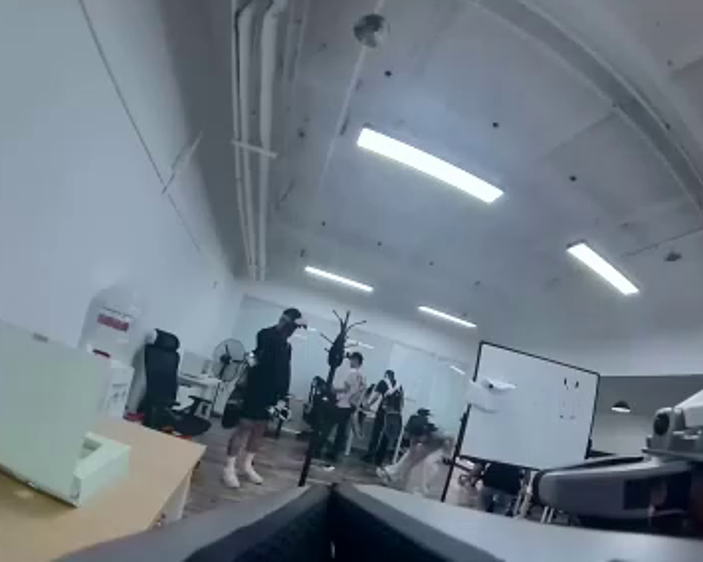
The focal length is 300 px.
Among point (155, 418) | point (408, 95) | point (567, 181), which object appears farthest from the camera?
point (567, 181)

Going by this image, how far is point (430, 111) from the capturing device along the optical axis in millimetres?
2711

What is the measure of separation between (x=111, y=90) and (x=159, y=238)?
4.090 feet

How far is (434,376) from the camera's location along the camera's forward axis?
500.0 centimetres

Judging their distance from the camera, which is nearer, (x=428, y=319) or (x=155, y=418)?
(x=155, y=418)

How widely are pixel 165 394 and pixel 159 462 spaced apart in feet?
6.531

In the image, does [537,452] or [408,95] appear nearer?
[537,452]

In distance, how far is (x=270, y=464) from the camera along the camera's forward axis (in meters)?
2.857

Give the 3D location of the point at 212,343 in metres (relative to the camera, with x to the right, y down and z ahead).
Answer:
(-2.345, 1.014, 4.641)

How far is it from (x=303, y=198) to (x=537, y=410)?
4.040m

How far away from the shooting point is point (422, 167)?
2.250 m

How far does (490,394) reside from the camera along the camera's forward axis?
2025 millimetres

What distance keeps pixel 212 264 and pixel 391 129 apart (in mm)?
2778

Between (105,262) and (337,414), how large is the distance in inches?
145.96

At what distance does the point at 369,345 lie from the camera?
499.6 cm

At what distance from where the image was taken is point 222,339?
4.863 meters

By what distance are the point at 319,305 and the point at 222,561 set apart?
509.4 centimetres

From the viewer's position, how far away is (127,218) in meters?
1.606

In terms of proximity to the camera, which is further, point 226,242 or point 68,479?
point 226,242

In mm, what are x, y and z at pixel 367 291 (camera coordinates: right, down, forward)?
(283, 188, 5294)

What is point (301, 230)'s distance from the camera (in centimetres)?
544.6

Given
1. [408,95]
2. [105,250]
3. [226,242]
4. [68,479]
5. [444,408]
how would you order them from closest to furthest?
[68,479] → [105,250] → [408,95] → [226,242] → [444,408]

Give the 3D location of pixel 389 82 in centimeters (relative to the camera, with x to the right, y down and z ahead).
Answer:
(35.4, -178.9, 251.4)
